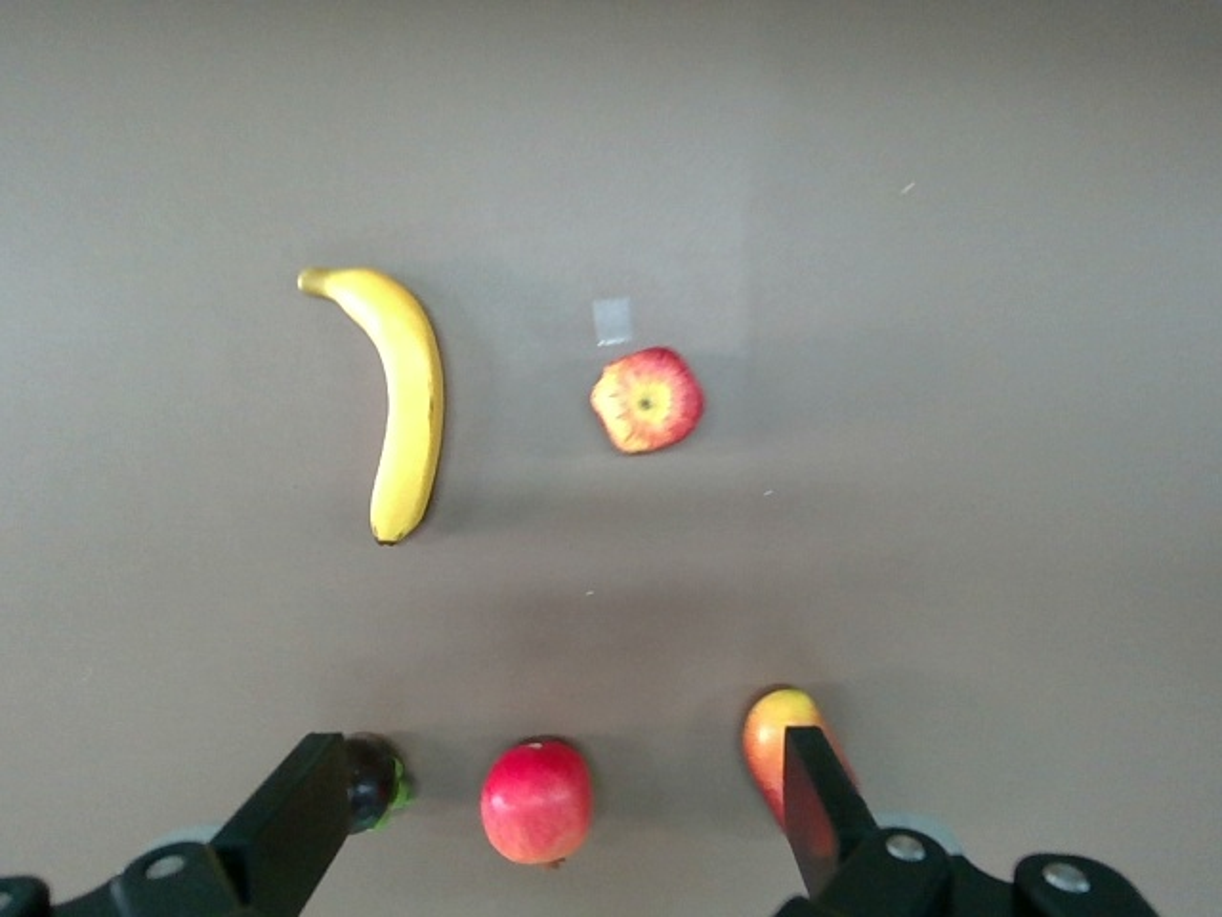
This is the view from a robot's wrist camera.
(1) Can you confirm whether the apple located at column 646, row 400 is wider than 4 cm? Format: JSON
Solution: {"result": true}
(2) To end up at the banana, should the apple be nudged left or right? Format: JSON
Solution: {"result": "left"}
